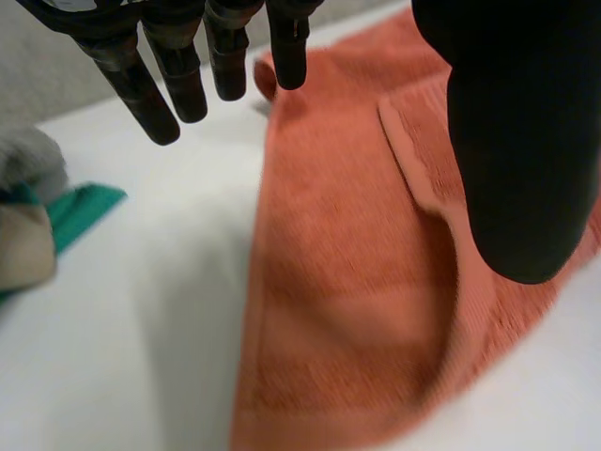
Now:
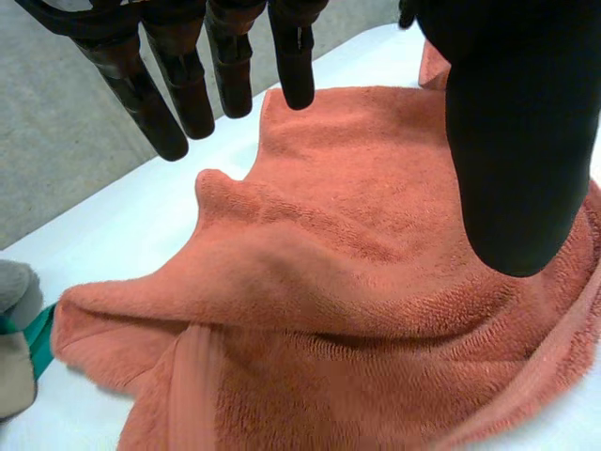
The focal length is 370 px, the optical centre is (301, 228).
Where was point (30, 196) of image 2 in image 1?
[63, 77]
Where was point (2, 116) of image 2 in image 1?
out of view
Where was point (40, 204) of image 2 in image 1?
[72, 88]
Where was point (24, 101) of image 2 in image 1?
out of view
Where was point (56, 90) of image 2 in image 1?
out of view
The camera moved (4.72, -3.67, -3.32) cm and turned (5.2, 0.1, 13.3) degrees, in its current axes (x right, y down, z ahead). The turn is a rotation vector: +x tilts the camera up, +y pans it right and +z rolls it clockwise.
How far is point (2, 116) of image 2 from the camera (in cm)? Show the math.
Same point in image 1: out of view, so can't triangulate
Depth by eye ≈ 55.0 cm
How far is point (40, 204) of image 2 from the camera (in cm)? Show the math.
Same point in image 1: (72, 88)
Lens distortion: small
Without the rotation = (72, 88) rotated by (-5.2, -0.1, -13.3) degrees = (55, 179)
Parallax in y = 179 - 204 = -25 px
Pixels from centre = 179 - 228 = -49 px
Depth = (focal length * move down - pixels from centre * move ahead) / parallax = (370 * (-3.67) - (-49) * (-3.32)) / (-25) = (-1357.9 - 162.68) / (-25) = -1520.58 / (-25) = 60.8 cm
